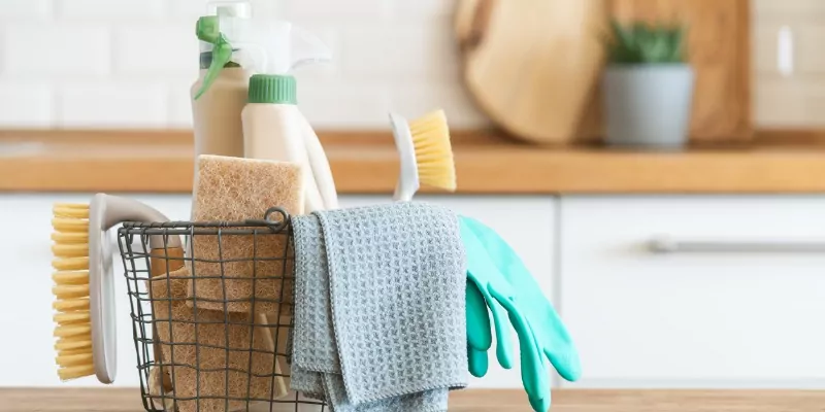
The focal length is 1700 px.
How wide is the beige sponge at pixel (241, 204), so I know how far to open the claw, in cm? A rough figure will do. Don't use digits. seven centimetres
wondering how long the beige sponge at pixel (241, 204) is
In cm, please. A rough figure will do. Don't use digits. twelve centimetres
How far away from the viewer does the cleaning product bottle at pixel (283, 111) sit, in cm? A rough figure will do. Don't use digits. one hundred thirty-six centimetres
